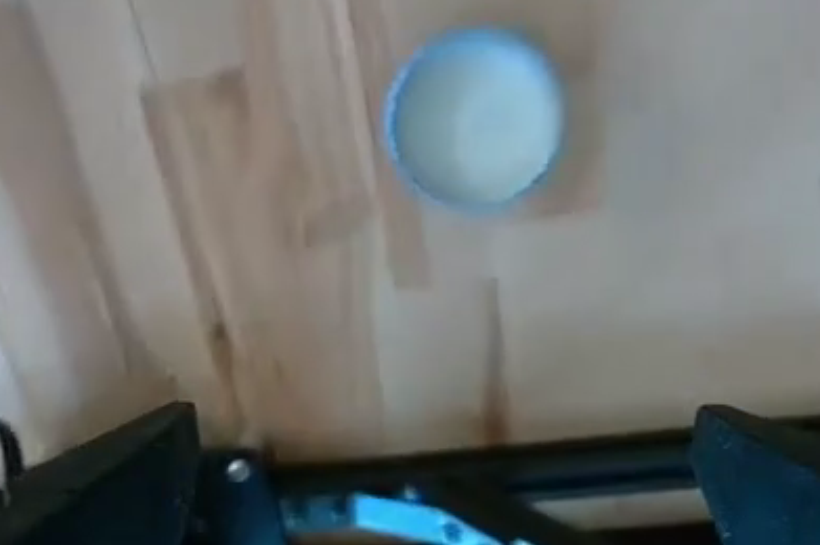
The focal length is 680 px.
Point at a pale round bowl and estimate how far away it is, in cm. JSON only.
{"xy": [475, 118], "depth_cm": 23.7}
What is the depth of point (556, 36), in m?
0.253
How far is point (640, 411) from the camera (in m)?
0.311
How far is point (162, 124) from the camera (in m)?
0.273
